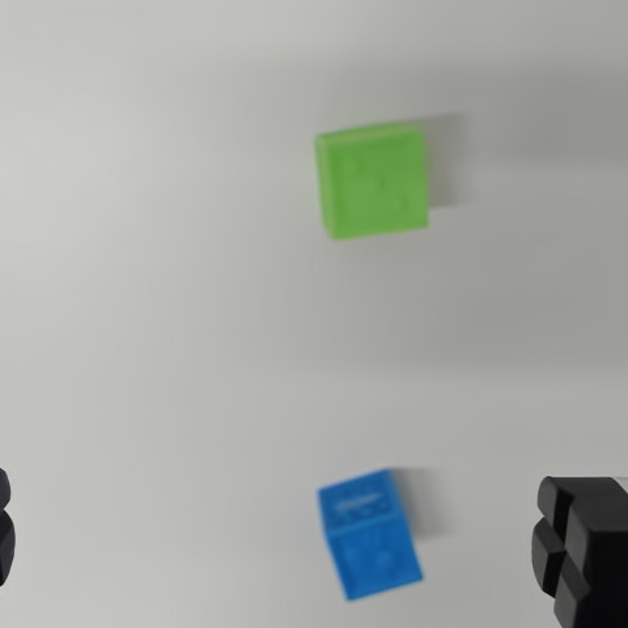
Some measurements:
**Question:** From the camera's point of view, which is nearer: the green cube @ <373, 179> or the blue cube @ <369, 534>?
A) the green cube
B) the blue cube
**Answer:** A)

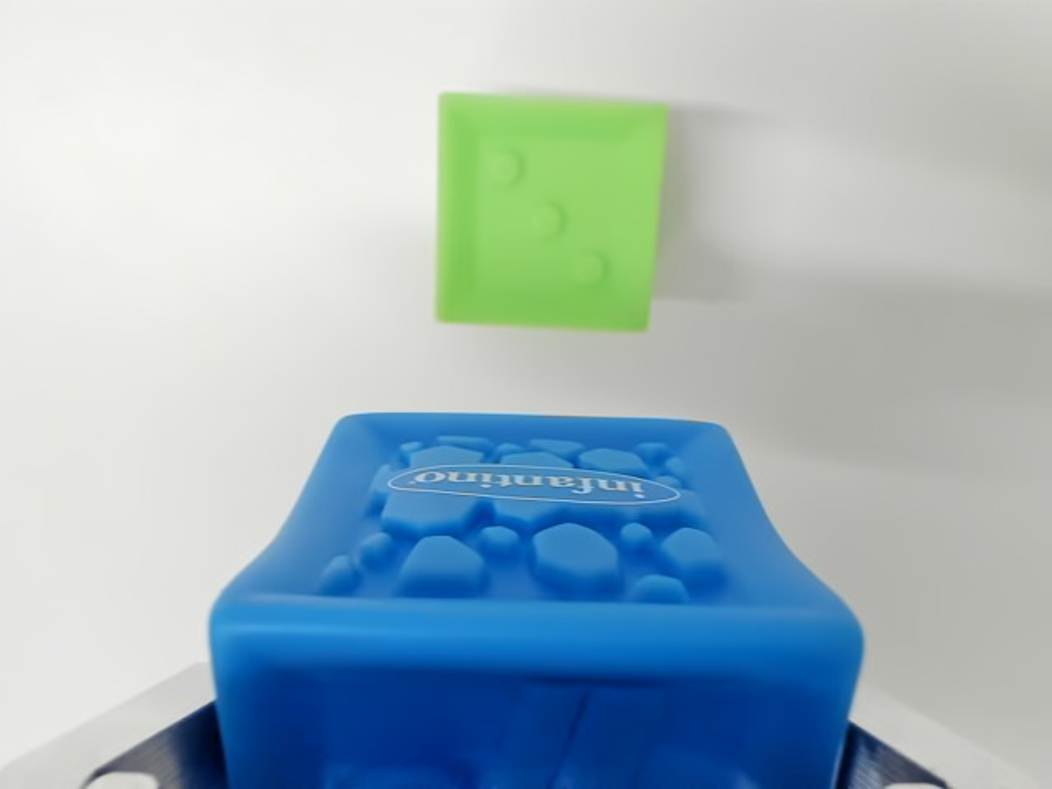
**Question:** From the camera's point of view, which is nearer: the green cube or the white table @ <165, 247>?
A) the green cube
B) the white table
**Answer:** A)

